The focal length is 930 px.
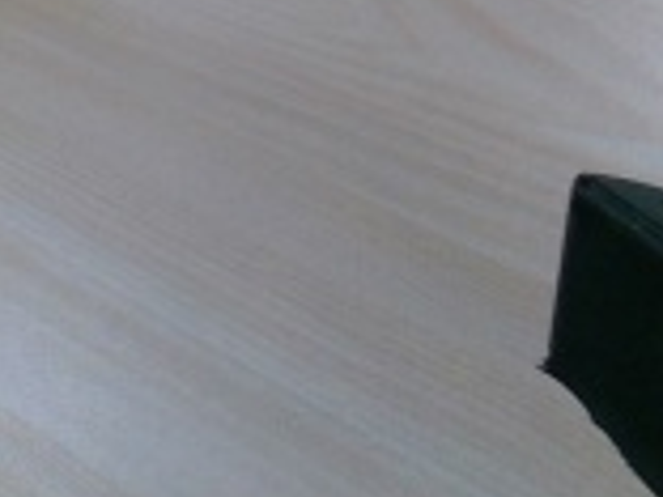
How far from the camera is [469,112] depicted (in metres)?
0.22

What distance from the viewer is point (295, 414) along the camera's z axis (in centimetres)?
18.0

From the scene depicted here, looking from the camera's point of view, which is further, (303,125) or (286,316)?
(303,125)

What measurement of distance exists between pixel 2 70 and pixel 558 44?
0.14 meters

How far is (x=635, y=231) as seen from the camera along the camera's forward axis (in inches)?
3.69

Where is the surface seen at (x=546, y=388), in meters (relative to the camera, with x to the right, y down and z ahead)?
(0.040, 0.026, 0.192)

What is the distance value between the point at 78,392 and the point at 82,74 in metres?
0.08

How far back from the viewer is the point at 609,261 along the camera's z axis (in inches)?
3.85

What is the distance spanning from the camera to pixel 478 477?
18.0 cm

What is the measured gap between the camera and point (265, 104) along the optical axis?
217 mm

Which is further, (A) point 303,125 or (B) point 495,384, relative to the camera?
(A) point 303,125

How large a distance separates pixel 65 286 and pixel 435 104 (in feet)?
0.32

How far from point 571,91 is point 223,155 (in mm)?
85

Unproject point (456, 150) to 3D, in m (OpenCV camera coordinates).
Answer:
(0.027, -0.022, 0.218)

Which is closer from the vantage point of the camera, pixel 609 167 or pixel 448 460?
pixel 448 460

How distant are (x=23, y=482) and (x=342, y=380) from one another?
63 millimetres

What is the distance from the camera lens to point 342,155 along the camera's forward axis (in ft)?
0.70

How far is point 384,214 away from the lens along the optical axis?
0.21m

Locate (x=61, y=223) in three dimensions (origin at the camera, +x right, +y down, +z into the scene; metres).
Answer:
(-0.058, -0.005, 0.193)

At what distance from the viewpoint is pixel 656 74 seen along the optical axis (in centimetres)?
23.8

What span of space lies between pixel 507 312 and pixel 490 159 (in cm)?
3.8
